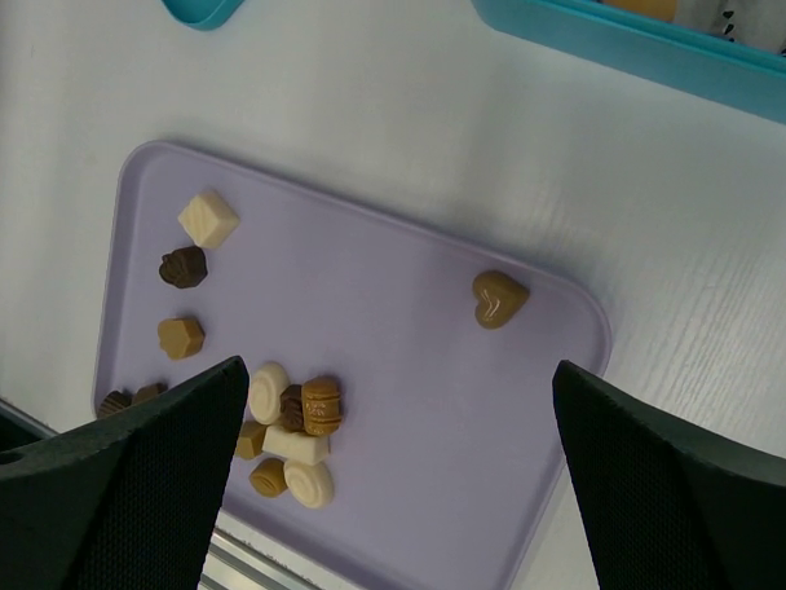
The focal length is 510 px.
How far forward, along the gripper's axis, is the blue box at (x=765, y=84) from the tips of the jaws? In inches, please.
About 3.7 in.

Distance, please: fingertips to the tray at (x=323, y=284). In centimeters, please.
Something like 15.3 cm.

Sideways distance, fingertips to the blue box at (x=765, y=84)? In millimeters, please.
130 mm to the right, approximately.

